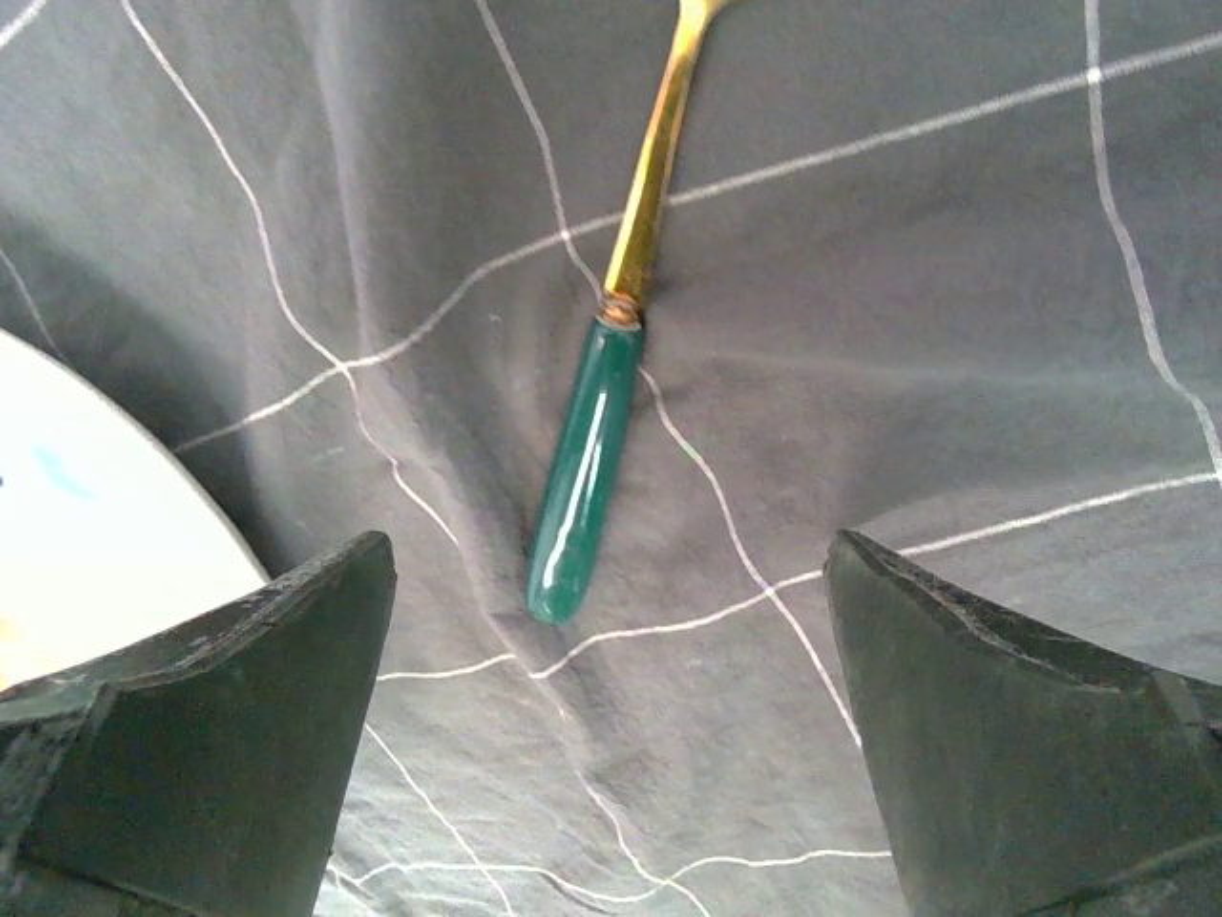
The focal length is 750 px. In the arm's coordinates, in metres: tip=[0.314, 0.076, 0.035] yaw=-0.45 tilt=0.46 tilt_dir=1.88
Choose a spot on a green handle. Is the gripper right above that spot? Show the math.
Green handle: pixel (583, 463)
Going straight down, the gripper lands at: (643, 476)
Offset right in the picture ~ -0.012 m
Offset up in the picture ~ 0.004 m
Picture right, in the arm's axes = (cos(yaw), sin(yaw)) = (cos(-0.45), sin(-0.45)) = (0.900, -0.435)
Picture up, in the arm's axes = (-sin(yaw), cos(yaw)) = (0.435, 0.900)
Move = offset right * picture right + offset up * picture up = -0.012 * (0.900, -0.435) + 0.004 * (0.435, 0.900) = (-0.009, 0.009) m
Target = tip + move = (0.314, 0.076) + (-0.009, 0.009) = (0.305, 0.085) m
Distance to move = sqrt((-0.009)**2 + 0.009**2) = 0.013 m
Lined up (within 0.02 m)? 0.013 < 0.02, so yes
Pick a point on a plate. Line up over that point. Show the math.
Plate: pixel (117, 545)
Going straight down, the gripper lands at: (643, 476)
Offset right in the picture ~ -0.171 m
Offset up in the picture ~ -0.058 m
Picture right, in the arm's axes = (cos(yaw), sin(yaw)) = (cos(-0.45), sin(-0.45)) = (0.900, -0.435)
Picture up, in the arm's axes = (-sin(yaw), cos(yaw)) = (0.435, 0.900)
Move = offset right * picture right + offset up * picture up = -0.171 * (0.900, -0.435) + (-0.058) * (0.435, 0.900) = (-0.179, 0.022) m
Target = tip + move = (0.314, 0.076) + (-0.179, 0.022) = (0.135, 0.098) m
Distance to move = sqrt((-0.179)**2 + 0.022**2) = 0.180 m
Already lined up (within 0.02 m)? 0.180 >= 0.02, so no
